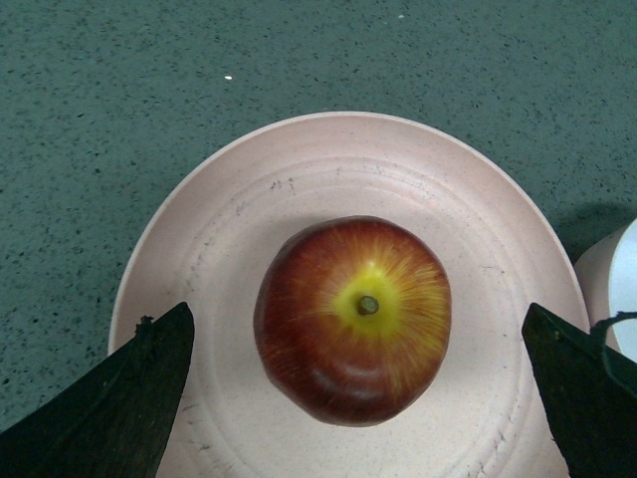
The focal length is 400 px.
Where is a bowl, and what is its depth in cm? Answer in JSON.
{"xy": [607, 268], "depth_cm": 19.1}
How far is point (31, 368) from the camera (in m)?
0.182
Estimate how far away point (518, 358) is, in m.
0.210
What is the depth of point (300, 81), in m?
0.246
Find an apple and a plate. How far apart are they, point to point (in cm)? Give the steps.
Apple: pixel (352, 311), depth: about 13.4 cm
Plate: pixel (302, 171), depth: about 21.1 cm
Gap across the image: about 6.4 cm
Depth gap = 21.1 - 13.4 = 7.7 cm
Straight-line distance = sqrt(gap across the image^2 + depth gap^2) = sqrt(6.4^2 + 7.7^2) = 10.0 cm
